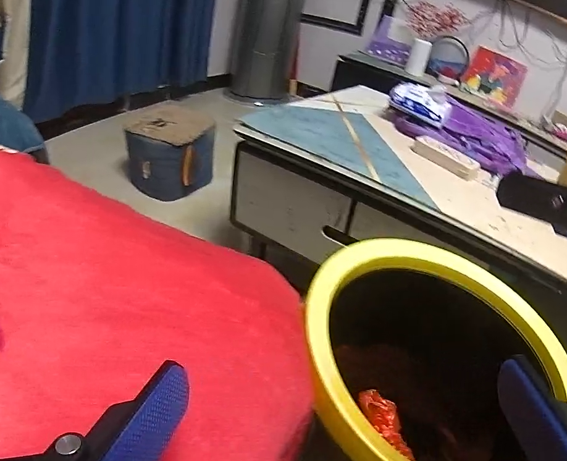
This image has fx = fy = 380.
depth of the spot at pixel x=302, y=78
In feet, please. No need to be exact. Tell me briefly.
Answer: Roughly 8 feet.
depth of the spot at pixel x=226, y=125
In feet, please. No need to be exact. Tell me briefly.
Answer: Roughly 6 feet.
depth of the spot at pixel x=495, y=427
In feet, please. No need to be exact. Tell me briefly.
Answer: Roughly 1 foot.
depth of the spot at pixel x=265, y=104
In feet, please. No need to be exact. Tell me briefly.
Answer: Roughly 7 feet.
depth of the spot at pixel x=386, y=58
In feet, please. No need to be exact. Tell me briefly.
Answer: Roughly 6 feet.
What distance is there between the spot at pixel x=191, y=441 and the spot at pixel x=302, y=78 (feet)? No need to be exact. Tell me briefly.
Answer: Around 8 feet.
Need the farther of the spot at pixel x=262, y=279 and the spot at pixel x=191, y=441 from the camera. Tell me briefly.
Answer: The spot at pixel x=262, y=279, by depth.
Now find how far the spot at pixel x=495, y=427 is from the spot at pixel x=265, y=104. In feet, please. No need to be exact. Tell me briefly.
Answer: About 7 feet.
